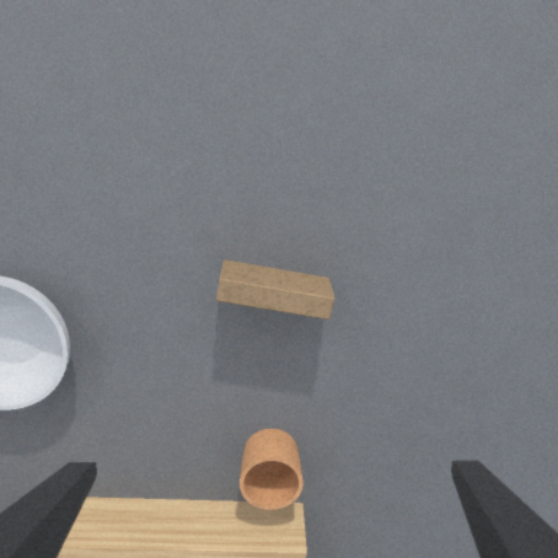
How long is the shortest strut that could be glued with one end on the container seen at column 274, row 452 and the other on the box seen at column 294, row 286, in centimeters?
9.3
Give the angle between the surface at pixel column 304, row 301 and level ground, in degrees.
1
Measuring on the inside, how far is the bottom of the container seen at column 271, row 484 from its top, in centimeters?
3.1
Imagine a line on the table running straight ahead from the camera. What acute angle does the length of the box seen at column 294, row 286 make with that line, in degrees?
76
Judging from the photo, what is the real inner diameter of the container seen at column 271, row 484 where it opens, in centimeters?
3.4
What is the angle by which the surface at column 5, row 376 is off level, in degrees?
35
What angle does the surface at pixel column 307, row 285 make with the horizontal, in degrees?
90
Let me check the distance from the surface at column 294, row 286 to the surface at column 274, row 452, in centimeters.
10.7
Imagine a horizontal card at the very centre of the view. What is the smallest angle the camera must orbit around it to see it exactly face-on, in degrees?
19
